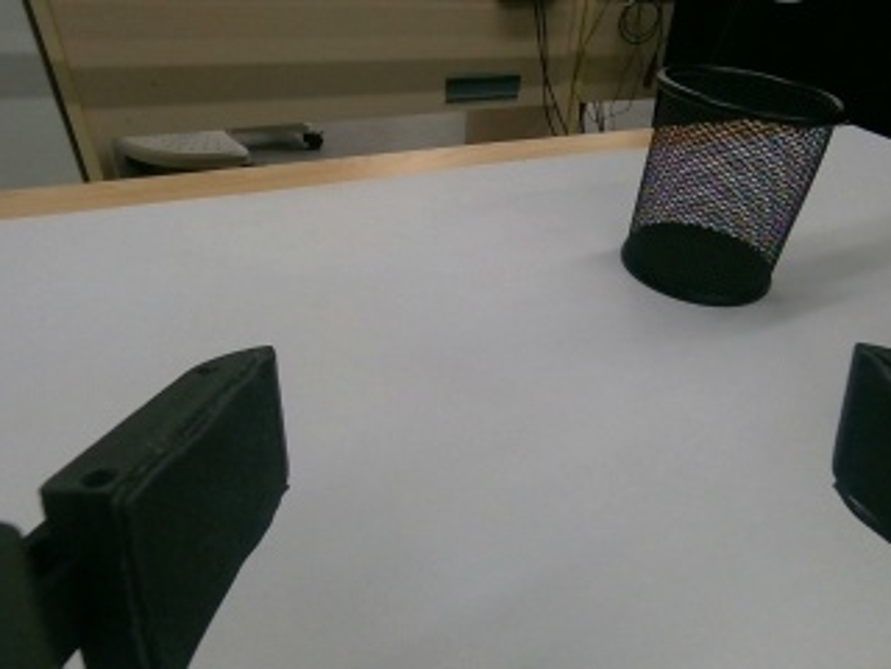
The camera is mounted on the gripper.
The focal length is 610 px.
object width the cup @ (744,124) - 0.075 m
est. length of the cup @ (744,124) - 0.124 m
